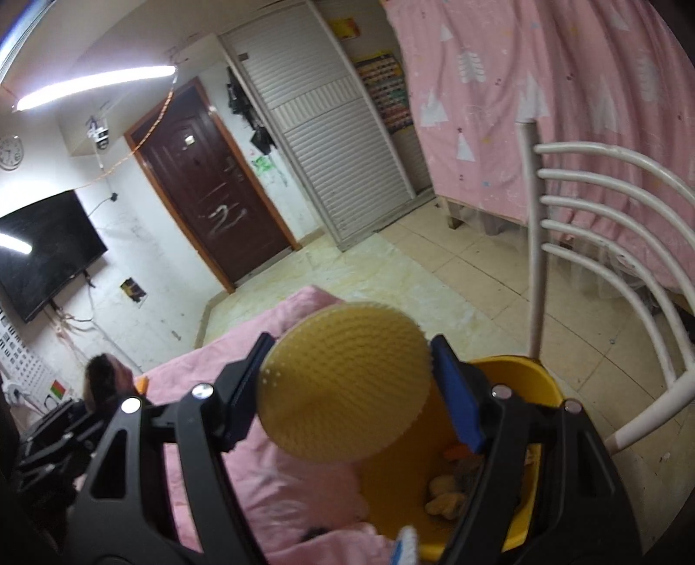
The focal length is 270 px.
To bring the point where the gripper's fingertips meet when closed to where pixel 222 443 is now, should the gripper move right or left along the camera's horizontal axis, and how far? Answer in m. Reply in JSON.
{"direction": "left", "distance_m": 0.039}

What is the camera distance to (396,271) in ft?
5.304

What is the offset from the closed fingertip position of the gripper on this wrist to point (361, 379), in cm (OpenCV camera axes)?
(0.2, 0.3, -3.5)

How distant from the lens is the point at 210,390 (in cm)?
7.1

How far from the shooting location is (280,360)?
8.7cm

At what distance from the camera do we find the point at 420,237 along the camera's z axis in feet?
5.884

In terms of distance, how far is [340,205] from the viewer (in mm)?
1984

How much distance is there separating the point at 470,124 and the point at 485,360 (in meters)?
1.157

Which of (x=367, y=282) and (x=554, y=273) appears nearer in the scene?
(x=554, y=273)

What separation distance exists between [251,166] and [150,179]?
40.36 inches

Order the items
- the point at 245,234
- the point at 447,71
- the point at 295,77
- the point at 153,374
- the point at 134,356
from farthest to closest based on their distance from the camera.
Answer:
1. the point at 245,234
2. the point at 295,77
3. the point at 134,356
4. the point at 447,71
5. the point at 153,374

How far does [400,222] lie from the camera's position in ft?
6.860

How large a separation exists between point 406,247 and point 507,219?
771 mm

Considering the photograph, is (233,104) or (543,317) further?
(233,104)

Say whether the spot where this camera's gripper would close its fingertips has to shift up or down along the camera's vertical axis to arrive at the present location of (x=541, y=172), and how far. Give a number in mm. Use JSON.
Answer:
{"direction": "up", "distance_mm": 167}

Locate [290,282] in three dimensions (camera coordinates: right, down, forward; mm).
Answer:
(-500, 70, 2151)

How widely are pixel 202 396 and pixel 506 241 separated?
1581 millimetres

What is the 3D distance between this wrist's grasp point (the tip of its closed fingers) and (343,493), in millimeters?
168

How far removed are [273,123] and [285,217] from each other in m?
1.052

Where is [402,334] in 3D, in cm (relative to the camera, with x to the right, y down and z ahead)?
(2.0, 2.3, 10.1)

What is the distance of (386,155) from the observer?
1.919m

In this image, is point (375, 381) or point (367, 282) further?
point (367, 282)

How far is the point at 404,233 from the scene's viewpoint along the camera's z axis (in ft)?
6.337

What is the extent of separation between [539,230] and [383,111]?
6.288ft

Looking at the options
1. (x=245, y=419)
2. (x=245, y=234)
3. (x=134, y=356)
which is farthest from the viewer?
(x=245, y=234)

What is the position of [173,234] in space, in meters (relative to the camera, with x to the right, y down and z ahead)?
(-1.730, -0.381, 2.167)

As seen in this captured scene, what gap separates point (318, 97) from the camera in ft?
5.215
